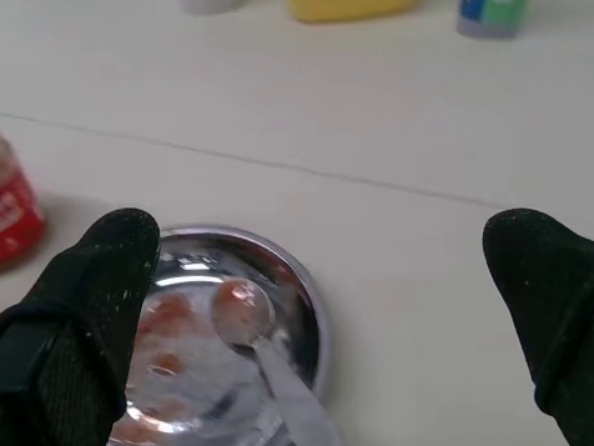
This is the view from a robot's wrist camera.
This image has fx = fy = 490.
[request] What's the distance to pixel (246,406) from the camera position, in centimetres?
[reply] 20.8 centimetres.
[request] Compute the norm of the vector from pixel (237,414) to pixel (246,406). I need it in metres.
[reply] 0.005 metres.
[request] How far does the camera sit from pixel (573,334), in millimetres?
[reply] 75 millimetres.
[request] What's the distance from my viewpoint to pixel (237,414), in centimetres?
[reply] 20.7 centimetres.
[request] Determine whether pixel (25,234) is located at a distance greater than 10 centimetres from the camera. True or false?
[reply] True.
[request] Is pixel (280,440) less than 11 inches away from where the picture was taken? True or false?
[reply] True.
